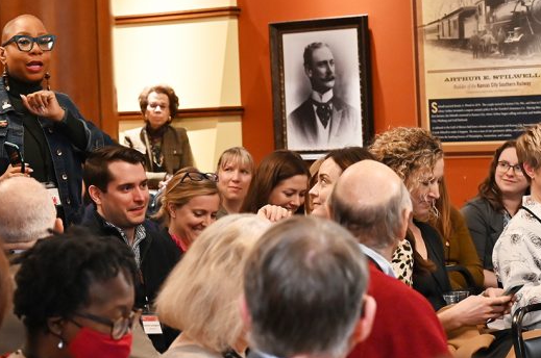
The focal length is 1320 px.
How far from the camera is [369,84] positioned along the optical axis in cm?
888

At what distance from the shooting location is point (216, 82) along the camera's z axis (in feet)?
31.5

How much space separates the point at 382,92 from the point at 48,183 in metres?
3.95

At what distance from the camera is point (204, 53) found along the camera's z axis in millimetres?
9596

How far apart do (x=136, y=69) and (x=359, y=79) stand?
1.89 metres

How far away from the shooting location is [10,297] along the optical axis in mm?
2499

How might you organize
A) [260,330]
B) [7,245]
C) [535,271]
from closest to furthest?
[260,330] < [7,245] < [535,271]

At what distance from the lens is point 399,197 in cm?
343

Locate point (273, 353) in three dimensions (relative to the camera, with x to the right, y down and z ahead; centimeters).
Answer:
(0, 28, 217)

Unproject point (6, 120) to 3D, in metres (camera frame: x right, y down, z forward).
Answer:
(-1.07, -0.24, 5.30)

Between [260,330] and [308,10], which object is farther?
[308,10]

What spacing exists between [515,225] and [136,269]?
2.52 metres

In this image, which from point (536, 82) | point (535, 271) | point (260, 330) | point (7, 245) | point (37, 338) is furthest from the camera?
point (536, 82)

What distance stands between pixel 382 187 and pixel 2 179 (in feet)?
6.51

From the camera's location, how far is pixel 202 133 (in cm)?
959

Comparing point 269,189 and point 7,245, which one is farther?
point 269,189

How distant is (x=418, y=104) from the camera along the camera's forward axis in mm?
8751

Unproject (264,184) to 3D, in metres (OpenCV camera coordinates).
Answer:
(-0.03, 0.02, 5.61)

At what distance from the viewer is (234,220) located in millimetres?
3105

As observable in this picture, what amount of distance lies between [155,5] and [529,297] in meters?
5.59

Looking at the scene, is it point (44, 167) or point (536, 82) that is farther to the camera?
point (536, 82)

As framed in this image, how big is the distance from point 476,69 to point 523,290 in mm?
3859

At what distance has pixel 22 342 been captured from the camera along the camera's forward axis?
332 centimetres
